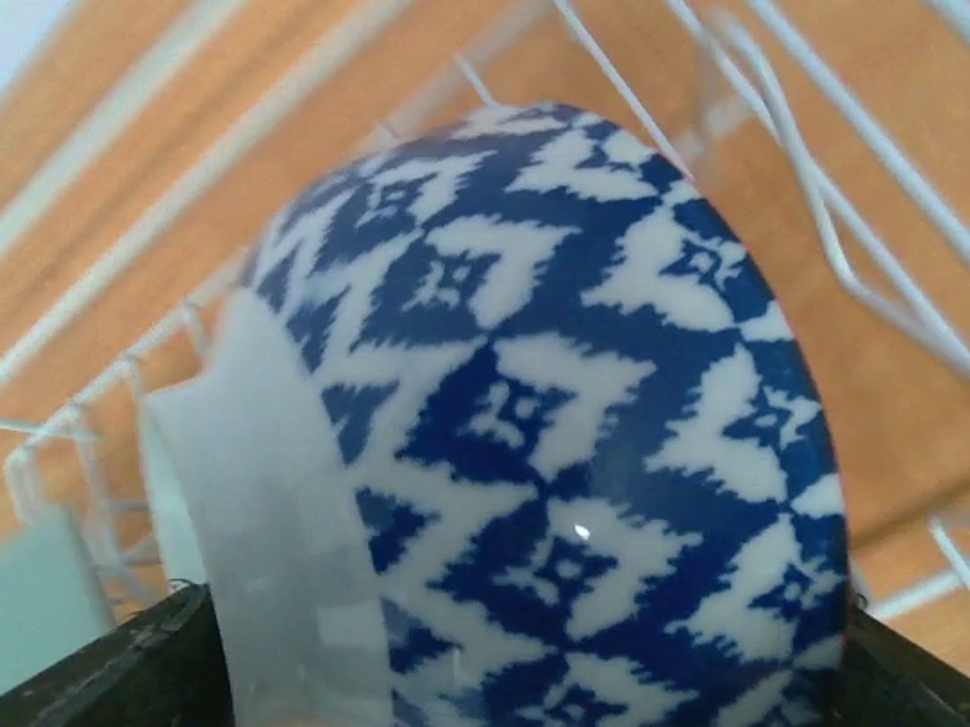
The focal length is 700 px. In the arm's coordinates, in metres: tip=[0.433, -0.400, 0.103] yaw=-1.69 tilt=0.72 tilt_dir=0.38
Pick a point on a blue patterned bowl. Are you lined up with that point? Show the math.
Blue patterned bowl: at (542, 572)
Where the gripper would land if lowered straight down: (508, 628)
Offset right in the image ≈ 0.014 m
Offset up in the image ≈ 0.011 m
Image right, in the arm's axes = (cos(yaw), sin(yaw)) = (cos(-1.69), sin(-1.69)) = (-0.119, -0.993)
Image up, in the arm's axes = (-sin(yaw), cos(yaw)) = (0.993, -0.119)
Move = offset right × image right + offset up × image up = 0.014 × (-0.119, -0.993) + 0.011 × (0.993, -0.119) = (0.009, -0.015) m
New position = tip + move = (0.433, -0.400) + (0.009, -0.015) = (0.442, -0.415) m
Length of the move = √(0.009² + (-0.015)²) = 0.017 m
Lined up (within 0.02 m)? 0.017 < 0.02, so yes
